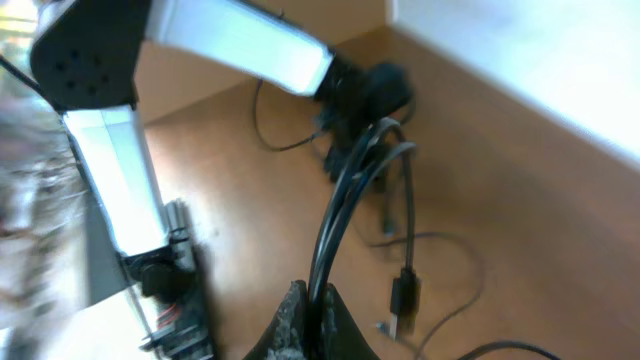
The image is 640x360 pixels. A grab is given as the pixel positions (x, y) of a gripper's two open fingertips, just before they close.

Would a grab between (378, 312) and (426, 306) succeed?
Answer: No

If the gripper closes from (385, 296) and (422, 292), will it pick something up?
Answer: Yes

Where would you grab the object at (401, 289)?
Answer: [[385, 291], [423, 297]]

